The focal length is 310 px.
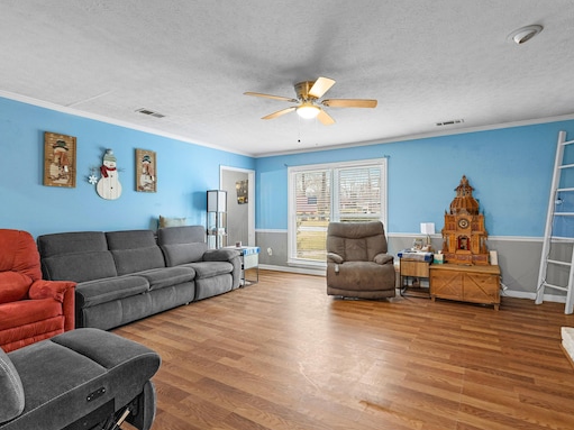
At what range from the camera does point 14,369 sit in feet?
3.95

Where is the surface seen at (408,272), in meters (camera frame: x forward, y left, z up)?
(4.64, -1.81, -0.87)

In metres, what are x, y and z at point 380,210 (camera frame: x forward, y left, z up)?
(5.65, -1.69, 0.07)

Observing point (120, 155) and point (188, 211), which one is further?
point (188, 211)

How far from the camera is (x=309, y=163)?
6.39 metres

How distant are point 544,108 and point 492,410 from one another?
12.4ft

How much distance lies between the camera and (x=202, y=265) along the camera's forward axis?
4.57 metres

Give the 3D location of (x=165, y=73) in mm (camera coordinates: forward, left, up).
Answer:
(2949, 1143, 1326)

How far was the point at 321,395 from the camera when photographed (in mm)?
2099

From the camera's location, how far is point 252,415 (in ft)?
6.21

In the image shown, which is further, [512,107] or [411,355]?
[512,107]

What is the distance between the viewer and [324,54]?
101 inches

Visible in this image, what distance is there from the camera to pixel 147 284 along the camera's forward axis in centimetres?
365

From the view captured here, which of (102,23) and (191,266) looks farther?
(191,266)

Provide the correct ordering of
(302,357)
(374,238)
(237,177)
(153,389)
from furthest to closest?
(237,177) > (374,238) > (302,357) > (153,389)

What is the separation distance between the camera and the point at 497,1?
194cm

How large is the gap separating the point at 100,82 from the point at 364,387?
3.66 metres

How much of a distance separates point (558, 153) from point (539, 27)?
2777mm

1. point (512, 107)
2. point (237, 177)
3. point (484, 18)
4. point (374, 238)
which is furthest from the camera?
point (237, 177)

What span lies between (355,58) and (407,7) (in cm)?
69

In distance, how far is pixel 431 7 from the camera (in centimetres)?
200

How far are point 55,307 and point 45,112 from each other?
7.73ft

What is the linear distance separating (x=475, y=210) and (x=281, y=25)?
404 centimetres
